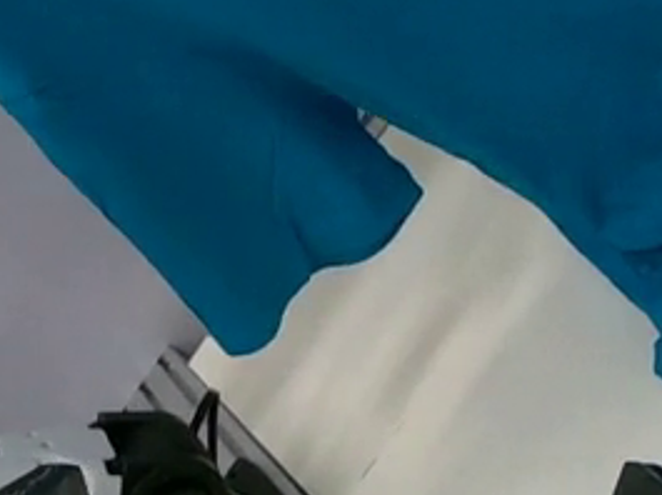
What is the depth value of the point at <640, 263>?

52 cm

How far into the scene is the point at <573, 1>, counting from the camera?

46 cm

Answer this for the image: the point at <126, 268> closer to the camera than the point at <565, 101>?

no

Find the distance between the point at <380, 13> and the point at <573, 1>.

9 cm

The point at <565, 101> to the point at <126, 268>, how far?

49 cm

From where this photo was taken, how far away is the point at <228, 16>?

43 cm

